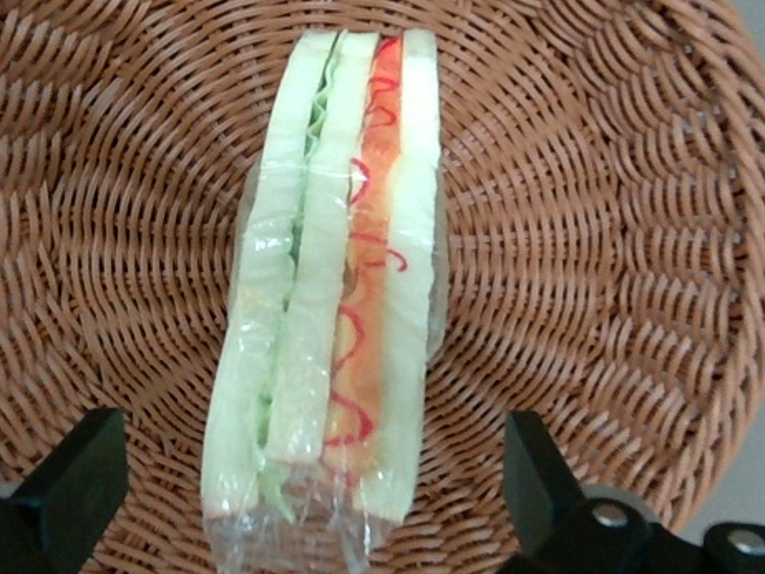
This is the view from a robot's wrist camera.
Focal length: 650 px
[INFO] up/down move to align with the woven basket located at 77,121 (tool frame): 7.3 cm up.
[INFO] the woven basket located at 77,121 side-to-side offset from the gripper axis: 9.7 cm left.
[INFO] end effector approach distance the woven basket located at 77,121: 9.2 cm.
